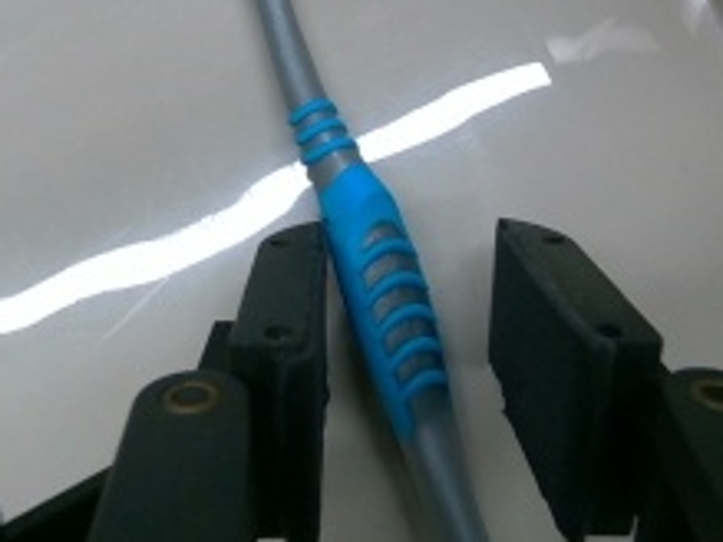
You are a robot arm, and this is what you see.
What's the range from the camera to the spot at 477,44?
117 millimeters
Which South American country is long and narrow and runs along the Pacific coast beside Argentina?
Chile
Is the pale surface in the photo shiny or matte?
Shiny
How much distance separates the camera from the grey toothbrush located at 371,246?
93 millimeters
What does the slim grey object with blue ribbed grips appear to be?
It appears to be a toothbrush, with its handle in view.
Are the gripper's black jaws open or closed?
They are open
